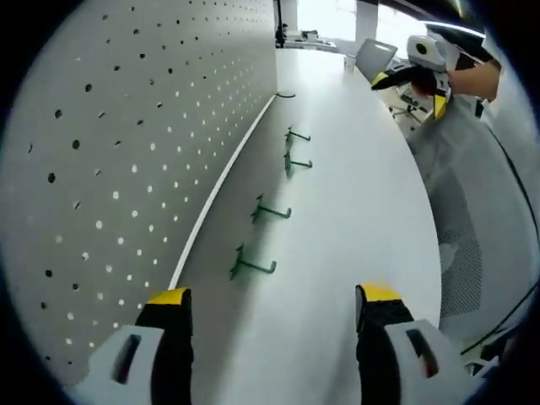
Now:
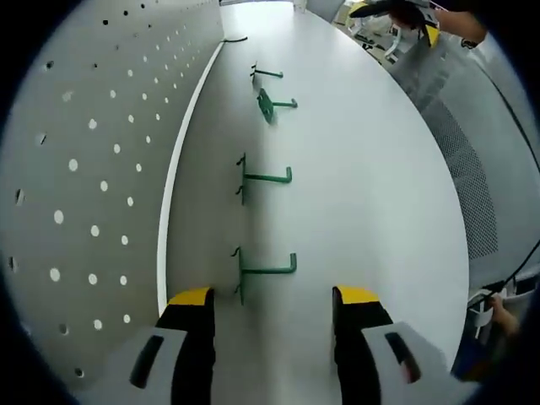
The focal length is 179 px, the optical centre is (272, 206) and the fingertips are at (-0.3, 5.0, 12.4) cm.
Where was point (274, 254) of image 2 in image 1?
[263, 258]
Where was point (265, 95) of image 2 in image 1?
[288, 155]
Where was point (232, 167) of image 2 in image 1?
[252, 199]
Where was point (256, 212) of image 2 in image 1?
[260, 230]
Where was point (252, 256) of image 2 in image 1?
[248, 255]
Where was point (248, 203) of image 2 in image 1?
[256, 224]
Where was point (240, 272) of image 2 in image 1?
[237, 261]
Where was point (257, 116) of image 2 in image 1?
[281, 169]
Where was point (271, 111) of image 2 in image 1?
[289, 168]
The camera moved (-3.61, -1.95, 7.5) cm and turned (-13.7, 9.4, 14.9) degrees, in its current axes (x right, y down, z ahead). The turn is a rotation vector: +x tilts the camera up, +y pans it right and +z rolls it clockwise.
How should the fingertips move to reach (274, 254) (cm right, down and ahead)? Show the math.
Match in image 1: (263, 258)
Lens distortion: small
Corrected for the turn = (263, 258) rotated by (13.7, -9.4, -14.9) degrees = (242, 219)
Parallax in y = 219 − 254 = -35 px
Pixels from centre = 219 − 206 = 13 px
Depth = (focal length × move down − pixels from centre × move ahead) / parallax = (179 × (-1.95) − 13 × 7.5) / (-35) = (-349.05 − 97.5) / (-35) = -446.55 / (-35) = 12.8 cm
Right of the camera = (x − centre x) × depth / focal length = (274 − 272) × 12.8 / 179 = 0.1 cm
Down from the camera = (y − centre y) × depth / focal length = (254 − 206) × 12.8 / 179 = 3.4 cm
Offset = (right, down, depth) − fingertips = (0.1, 3.4, 12.8) − (-0.3, 5.0, 12.4) = (0.4, -1.6, 0.4) cm
Between the fingers? maybe
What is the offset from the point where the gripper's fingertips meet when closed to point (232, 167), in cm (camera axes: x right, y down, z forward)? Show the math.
Match in image 1: (252, 199)
Lens distortion: too large to triangulate
Depth ≈ 15.4 cm
Right of the camera ≈ -3.6 cm
Down from the camera ≈ -3.5 cm
Offset = (right, down, depth) − fingertips = (-3.6, -3.5, 15.4) − (-0.3, 5.0, 12.4) = (-3.3, -8.5, 3.0) cm
Between the fingers? no
